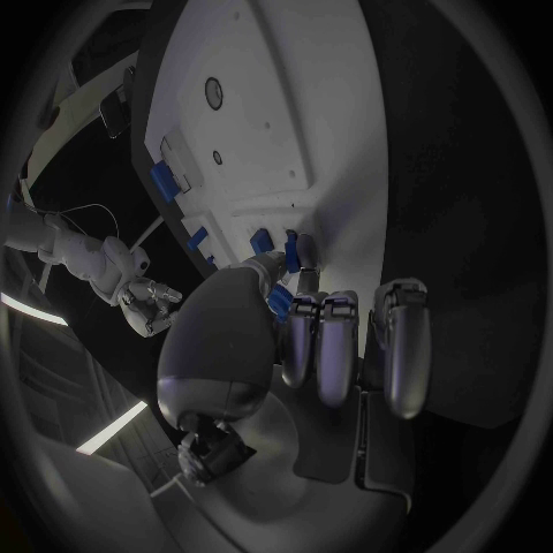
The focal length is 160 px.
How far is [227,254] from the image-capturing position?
0.886ft

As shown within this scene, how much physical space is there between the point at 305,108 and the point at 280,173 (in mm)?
40

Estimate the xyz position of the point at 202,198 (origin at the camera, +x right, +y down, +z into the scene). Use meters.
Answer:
(-0.120, -0.099, 0.219)

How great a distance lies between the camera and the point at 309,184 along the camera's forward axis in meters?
0.098

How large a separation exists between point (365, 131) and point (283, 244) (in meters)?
0.109

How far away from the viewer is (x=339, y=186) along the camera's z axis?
93 mm

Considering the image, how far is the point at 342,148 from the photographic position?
0.076 metres

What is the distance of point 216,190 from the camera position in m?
0.183

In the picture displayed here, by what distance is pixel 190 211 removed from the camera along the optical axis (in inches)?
10.99

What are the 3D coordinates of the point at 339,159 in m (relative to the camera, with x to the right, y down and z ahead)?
(0.037, -0.058, 0.081)

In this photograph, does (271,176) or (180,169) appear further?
(180,169)

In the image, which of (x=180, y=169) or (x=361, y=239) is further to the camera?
(x=180, y=169)

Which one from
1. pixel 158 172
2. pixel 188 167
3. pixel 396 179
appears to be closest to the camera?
pixel 396 179

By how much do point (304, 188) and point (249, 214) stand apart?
0.077 metres

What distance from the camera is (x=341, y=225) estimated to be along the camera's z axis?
0.363ft

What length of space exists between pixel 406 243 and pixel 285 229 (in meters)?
0.099

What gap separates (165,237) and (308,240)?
1.586 meters

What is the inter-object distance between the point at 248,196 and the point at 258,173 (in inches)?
1.19

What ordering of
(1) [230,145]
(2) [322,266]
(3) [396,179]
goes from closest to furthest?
1. (3) [396,179]
2. (1) [230,145]
3. (2) [322,266]

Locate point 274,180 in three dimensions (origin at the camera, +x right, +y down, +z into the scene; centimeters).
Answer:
(-0.3, -5.9, 11.0)

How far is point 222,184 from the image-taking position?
0.499ft

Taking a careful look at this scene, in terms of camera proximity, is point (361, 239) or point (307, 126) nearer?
point (307, 126)

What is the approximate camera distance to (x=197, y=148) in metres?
0.147
